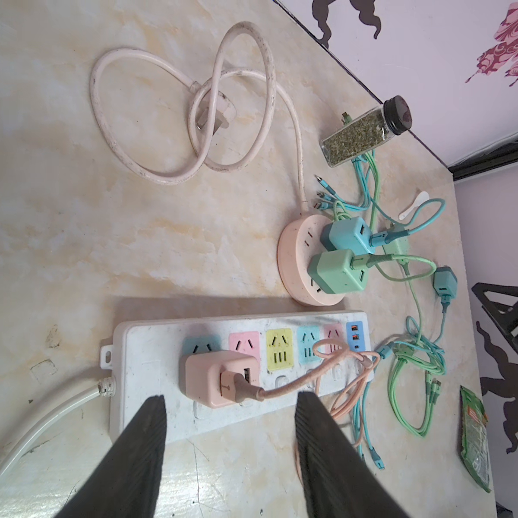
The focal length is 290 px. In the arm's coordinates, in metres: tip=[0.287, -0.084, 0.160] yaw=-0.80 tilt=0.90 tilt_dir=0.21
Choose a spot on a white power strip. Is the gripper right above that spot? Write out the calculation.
White power strip: at (150, 340)
Where the gripper would land: (123, 372)
Error right in the image ≈ 0.017 m
Error up in the image ≈ 0.018 m
Image right, in the arm's axes = (cos(yaw), sin(yaw)) = (cos(-0.80), sin(-0.80)) = (0.697, -0.717)
Image up, in the arm's axes = (-sin(yaw), cos(yaw)) = (0.717, 0.697)
Move = error right × image right + error up × image up = 0.017 × (0.697, -0.717) + 0.018 × (0.717, 0.697) = (0.025, 0.000) m
New position = tip + move = (0.287, -0.084) + (0.025, 0.000) = (0.312, -0.084) m
Distance to move = √(0.025² + 0.000²) = 0.025 m
Lined up (within 0.02 m)? 0.025 ≥ 0.02, so no
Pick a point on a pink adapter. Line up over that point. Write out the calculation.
Pink adapter: at (215, 377)
Where the gripper would land: (123, 372)
Error right in the image ≈ 0.045 m
Error up in the image ≈ -0.001 m
Image right, in the arm's axes = (cos(yaw), sin(yaw)) = (cos(-0.80), sin(-0.80)) = (0.697, -0.717)
Image up, in the arm's axes = (-sin(yaw), cos(yaw)) = (0.717, 0.697)
Move = error right × image right + error up × image up = 0.045 × (0.697, -0.717) + (-0.001) × (0.717, 0.697) = (0.031, -0.033) m
New position = tip + move = (0.287, -0.084) + (0.031, -0.033) = (0.318, -0.117) m
Distance to move = √(0.031² + (-0.033)²) = 0.045 m
Lined up already (within 0.02 m)? 0.045 ≥ 0.02, so no
